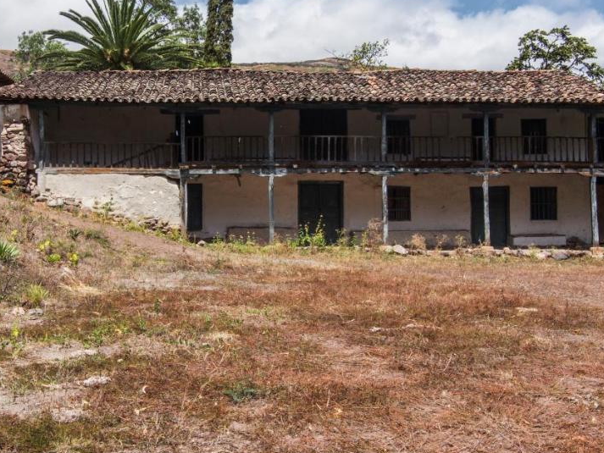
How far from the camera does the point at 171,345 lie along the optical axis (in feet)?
24.1

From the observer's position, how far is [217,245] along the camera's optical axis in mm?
19689

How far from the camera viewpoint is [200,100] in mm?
20177

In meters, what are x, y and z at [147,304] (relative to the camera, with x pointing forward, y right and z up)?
(9.71, -2.12, -1.07)

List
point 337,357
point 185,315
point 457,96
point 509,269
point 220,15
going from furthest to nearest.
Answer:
point 220,15
point 457,96
point 509,269
point 185,315
point 337,357

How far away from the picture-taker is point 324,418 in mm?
5299

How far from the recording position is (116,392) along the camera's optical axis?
5.66 meters

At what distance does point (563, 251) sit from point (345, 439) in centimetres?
1793

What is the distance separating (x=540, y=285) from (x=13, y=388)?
34.8ft

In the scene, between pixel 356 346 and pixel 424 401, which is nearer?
pixel 424 401

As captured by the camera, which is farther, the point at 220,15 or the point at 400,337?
the point at 220,15

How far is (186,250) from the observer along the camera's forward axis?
1747 centimetres

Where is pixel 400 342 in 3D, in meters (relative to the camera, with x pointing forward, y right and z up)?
(7.93, 1.04, -1.24)

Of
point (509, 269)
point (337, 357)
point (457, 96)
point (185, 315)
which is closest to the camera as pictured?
point (337, 357)

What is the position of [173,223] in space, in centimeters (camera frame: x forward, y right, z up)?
(2131, -390, 8)

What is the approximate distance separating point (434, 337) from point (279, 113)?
1599 centimetres

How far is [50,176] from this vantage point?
20.9 metres

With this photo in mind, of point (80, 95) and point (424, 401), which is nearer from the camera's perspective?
point (424, 401)

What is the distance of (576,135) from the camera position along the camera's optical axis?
24475 millimetres

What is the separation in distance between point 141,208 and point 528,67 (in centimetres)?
2128

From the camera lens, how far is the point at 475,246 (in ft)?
74.4

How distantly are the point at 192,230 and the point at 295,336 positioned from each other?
1517cm

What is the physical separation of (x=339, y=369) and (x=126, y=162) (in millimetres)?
16489
